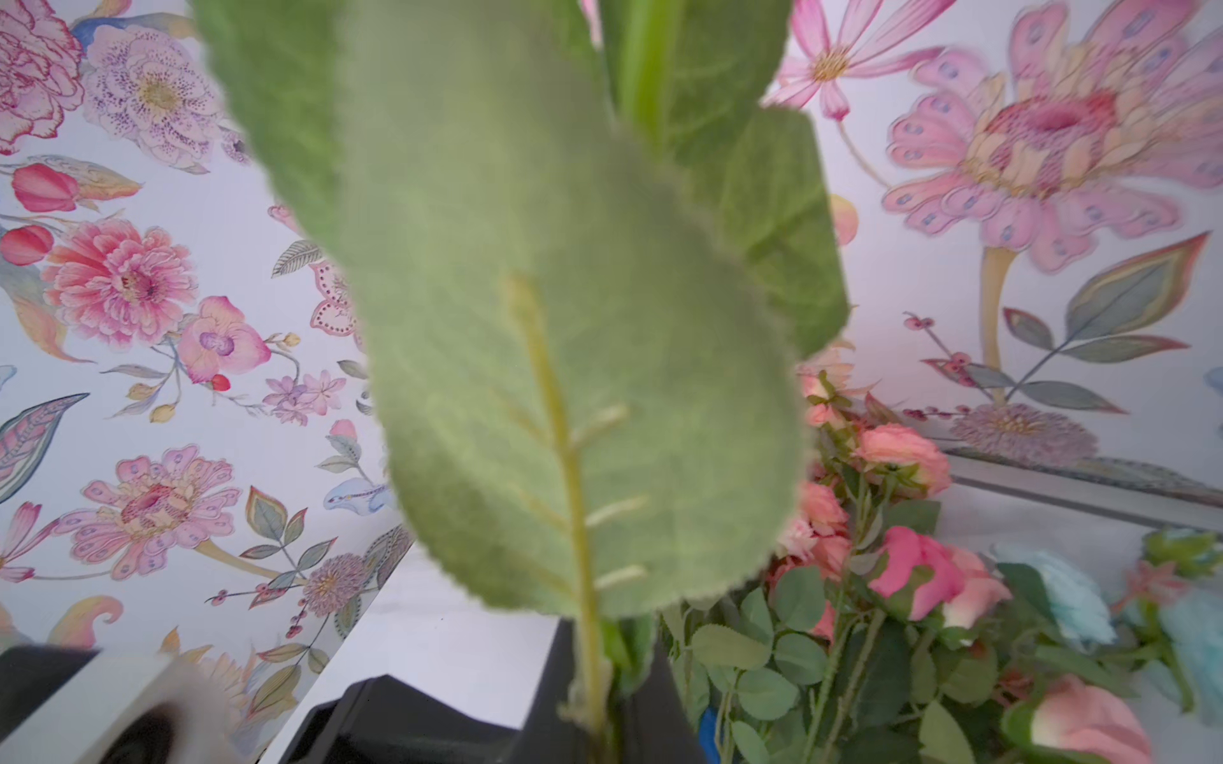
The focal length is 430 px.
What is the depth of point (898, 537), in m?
0.312
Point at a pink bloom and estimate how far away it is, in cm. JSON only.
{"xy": [159, 513], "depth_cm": 52.5}
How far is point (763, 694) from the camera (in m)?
0.307
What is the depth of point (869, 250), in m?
0.327
